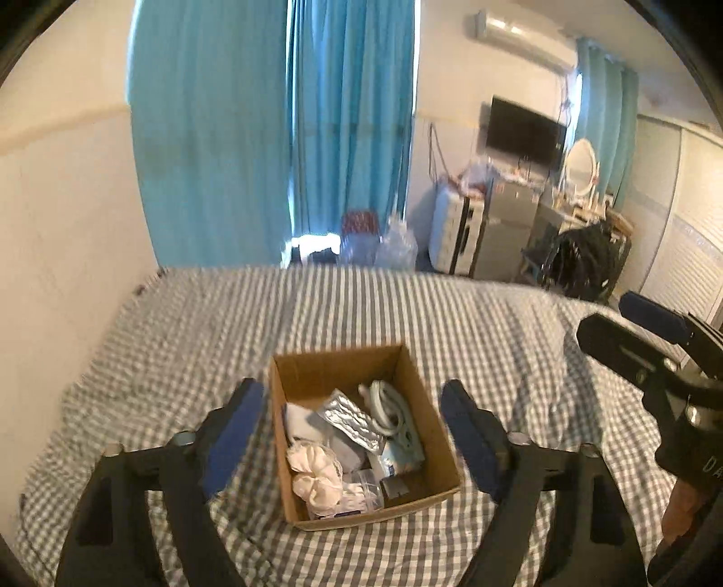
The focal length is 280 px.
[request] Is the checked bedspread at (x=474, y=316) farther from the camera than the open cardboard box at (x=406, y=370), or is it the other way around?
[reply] the checked bedspread
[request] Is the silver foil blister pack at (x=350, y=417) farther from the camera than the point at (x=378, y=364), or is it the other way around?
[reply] the point at (x=378, y=364)
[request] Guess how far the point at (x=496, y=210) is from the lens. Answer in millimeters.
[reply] Around 1611 millimeters.
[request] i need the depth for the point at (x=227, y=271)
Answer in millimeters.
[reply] Roughly 661 millimeters.
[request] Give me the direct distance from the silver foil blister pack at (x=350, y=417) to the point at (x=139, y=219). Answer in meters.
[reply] Roughly 0.684 meters.
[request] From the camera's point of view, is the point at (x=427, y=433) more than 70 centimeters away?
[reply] No.
